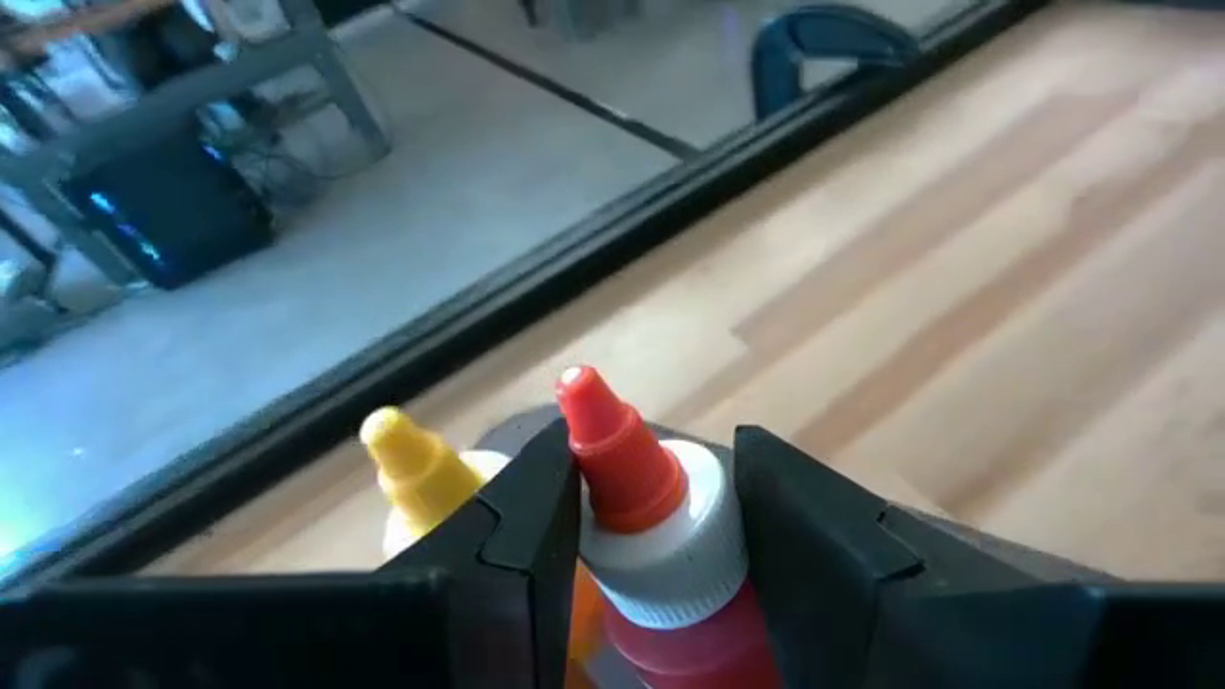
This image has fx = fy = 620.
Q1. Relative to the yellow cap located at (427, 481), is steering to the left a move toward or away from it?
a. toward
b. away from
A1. a

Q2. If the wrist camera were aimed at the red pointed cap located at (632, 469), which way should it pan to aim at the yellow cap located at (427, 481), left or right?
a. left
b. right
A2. a

